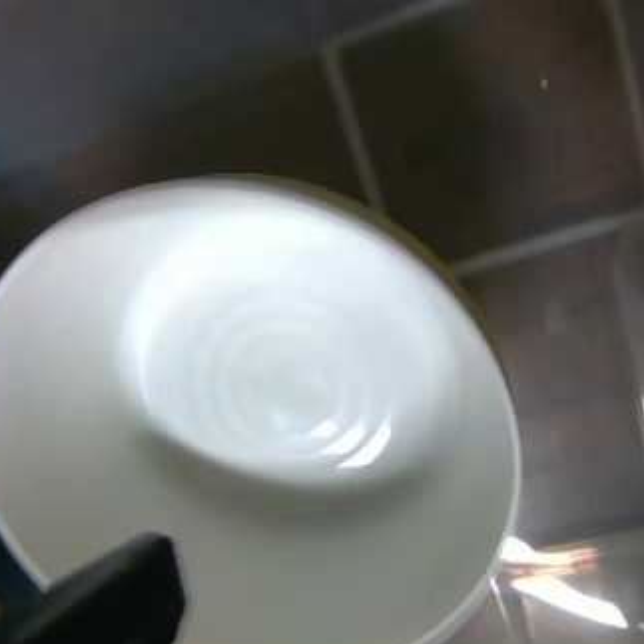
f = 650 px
1. The gripper needs to line up with the white bowl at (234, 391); what side-to-side move does that take?
A. left: 51 millimeters
B. right: 51 millimeters
A. left: 51 millimeters
2. How far ahead of the fingertips, along the approach axis, is the white bowl?
A. 125 millimeters
B. 85 millimeters
B. 85 millimeters
